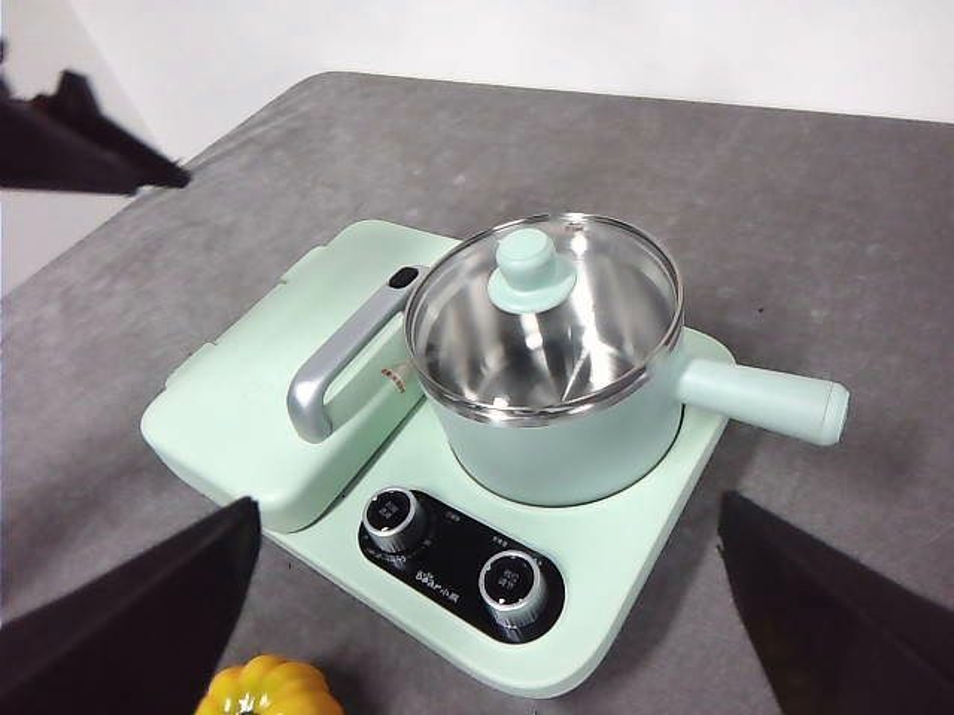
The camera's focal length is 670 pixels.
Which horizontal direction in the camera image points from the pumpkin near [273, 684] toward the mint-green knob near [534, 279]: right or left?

Right.

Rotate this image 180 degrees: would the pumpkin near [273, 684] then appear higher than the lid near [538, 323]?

Yes.

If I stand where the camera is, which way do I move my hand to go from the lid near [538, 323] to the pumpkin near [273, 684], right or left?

Left.

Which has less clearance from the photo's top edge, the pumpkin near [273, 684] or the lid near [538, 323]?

The lid.

